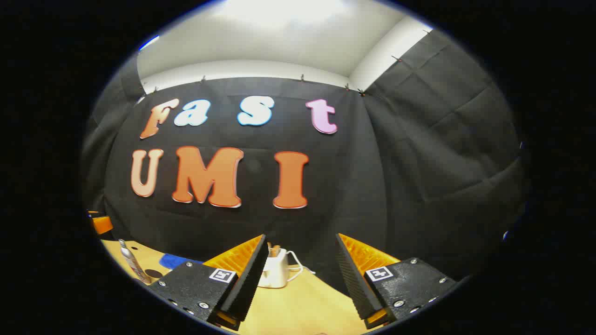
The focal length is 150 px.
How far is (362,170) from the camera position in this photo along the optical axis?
28.18 inches

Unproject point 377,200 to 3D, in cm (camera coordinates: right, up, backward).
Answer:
(39.9, -16.5, -66.7)

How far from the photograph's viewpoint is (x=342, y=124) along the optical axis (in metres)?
0.811

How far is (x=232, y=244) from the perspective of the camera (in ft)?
1.737

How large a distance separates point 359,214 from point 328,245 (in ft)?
0.750

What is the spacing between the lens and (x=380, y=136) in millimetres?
711

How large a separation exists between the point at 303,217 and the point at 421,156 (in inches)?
23.94

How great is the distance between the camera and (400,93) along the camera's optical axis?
1.639 ft

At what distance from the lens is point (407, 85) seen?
437 millimetres

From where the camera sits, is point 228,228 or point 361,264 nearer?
point 361,264

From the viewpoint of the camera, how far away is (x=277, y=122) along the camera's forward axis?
0.712 metres

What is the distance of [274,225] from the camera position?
0.599 m

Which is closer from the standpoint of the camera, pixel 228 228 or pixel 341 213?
pixel 228 228

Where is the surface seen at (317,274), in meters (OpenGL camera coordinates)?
(0.092, -0.580, -0.565)

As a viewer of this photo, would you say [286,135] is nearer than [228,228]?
No

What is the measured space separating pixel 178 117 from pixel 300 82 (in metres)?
0.789

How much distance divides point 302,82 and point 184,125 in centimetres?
77.7
